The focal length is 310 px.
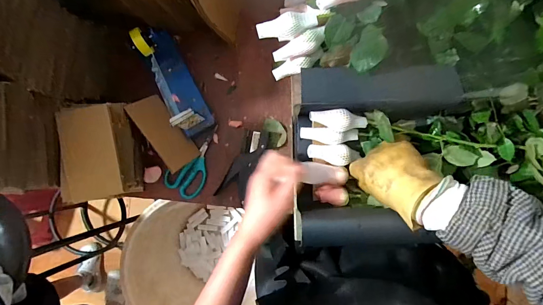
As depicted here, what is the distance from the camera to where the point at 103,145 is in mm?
478

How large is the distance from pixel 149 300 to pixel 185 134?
78.5 centimetres

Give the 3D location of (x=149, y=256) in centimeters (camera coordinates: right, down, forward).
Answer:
(-46.8, 39.8, 119.4)

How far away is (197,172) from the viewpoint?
0.605m

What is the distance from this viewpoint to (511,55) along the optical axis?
0.479 meters

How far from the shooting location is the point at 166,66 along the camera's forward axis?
0.579 m

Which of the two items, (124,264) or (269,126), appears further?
(124,264)

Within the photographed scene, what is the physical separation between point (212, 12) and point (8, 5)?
28.7 cm

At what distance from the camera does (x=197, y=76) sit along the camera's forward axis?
617mm

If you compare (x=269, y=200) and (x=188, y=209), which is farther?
(x=188, y=209)

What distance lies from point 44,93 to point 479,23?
2.051ft

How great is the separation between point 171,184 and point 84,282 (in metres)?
1.105

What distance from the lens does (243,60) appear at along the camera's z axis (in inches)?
24.61

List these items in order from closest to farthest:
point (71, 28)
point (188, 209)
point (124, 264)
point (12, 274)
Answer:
point (71, 28), point (12, 274), point (124, 264), point (188, 209)

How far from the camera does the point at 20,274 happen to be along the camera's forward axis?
0.781 meters

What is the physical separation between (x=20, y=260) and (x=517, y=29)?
110.7 centimetres

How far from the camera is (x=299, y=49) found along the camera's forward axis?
0.476 m

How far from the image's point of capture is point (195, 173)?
23.80 inches

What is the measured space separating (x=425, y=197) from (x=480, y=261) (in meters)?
0.084

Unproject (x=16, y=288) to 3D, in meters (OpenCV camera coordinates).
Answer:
(-0.626, 0.335, 0.768)

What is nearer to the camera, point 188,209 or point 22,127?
point 22,127

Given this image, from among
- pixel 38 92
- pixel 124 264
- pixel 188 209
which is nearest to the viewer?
pixel 38 92

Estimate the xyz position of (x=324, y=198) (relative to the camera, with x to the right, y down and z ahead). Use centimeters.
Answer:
(8.2, 7.1, 48.3)
